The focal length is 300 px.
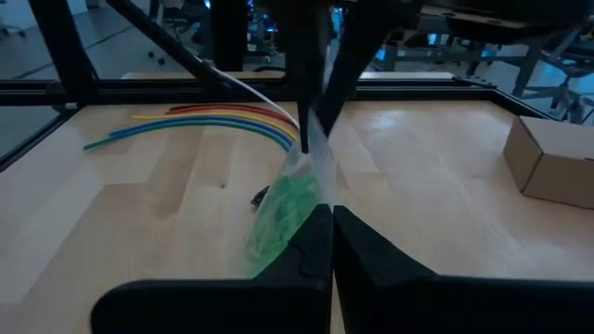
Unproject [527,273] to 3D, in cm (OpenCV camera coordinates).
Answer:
(17.9, 8.2, 23.5)

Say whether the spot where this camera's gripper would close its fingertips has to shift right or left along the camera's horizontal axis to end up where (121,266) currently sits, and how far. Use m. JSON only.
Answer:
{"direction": "left", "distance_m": 0.146}

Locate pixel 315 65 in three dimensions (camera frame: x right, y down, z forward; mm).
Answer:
(7, -50, 146)

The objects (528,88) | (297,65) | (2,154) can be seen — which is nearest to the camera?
(297,65)

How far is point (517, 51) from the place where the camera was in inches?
94.46

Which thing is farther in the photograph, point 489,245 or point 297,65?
point 489,245

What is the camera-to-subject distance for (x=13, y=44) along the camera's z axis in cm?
355.0

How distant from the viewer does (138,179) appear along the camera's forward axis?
0.321 m

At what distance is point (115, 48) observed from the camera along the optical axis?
10.741 ft

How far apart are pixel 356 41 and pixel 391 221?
18.9 centimetres

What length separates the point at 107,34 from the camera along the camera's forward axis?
134.68 inches

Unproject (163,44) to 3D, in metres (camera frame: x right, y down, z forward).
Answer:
(-0.208, -0.190, 0.457)

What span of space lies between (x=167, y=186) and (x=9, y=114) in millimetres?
355

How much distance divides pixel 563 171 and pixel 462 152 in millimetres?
115

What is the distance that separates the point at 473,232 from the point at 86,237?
0.336m

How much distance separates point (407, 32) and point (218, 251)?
0.666 feet

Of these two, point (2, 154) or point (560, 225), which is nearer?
point (560, 225)

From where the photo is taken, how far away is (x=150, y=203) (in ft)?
0.950

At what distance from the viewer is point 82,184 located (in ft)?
1.020

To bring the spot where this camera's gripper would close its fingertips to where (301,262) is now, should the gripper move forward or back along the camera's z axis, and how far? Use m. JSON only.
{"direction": "back", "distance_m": 0.043}

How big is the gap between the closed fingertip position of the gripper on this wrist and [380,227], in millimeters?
179

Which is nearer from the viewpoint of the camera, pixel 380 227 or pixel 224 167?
pixel 380 227

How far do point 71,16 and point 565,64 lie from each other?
3.147m

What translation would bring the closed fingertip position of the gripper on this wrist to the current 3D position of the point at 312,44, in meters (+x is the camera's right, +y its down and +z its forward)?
(-0.005, -0.076, 0.031)

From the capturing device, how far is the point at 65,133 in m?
0.403

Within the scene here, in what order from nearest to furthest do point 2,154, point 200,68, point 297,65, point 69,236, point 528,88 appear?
point 297,65 < point 69,236 < point 2,154 < point 200,68 < point 528,88

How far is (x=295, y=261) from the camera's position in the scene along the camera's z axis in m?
0.066
